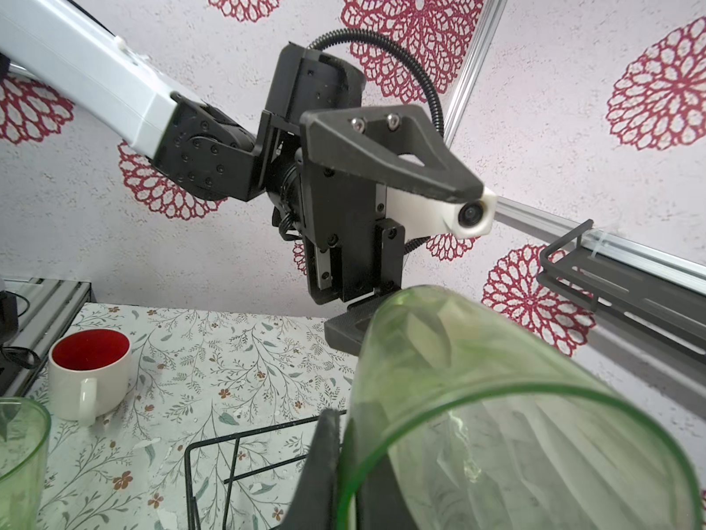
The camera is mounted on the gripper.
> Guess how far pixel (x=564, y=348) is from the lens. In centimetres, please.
52.0 centimetres
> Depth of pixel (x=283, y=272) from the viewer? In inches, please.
31.2 inches
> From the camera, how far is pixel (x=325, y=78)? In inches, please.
8.5 inches
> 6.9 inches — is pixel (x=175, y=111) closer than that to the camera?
no
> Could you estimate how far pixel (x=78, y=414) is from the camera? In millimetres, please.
346 millimetres
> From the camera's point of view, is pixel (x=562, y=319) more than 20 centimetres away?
yes
